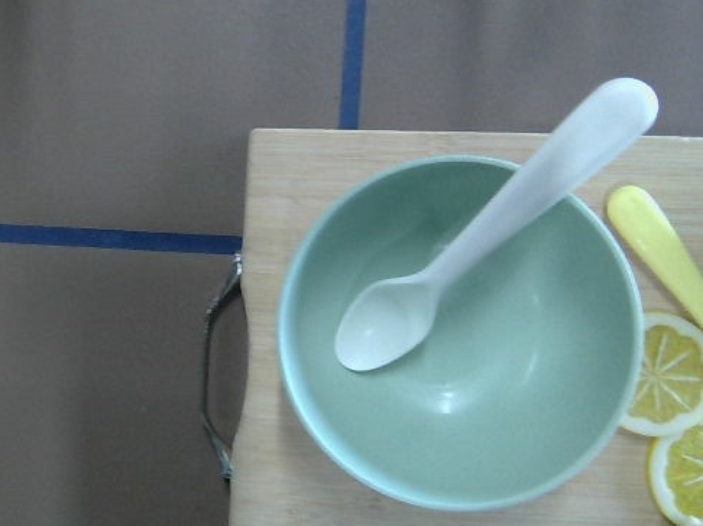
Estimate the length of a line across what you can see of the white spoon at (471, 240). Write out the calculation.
Physical span ~ 16.1 cm
Opposite edges: (341, 362), (641, 82)
Span in pixels = sqrt((641 - 341)**2 + (362 - 82)**2) = 410 px
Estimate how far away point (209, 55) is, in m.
0.353
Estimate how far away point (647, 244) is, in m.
0.321
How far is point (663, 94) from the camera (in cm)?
33.6
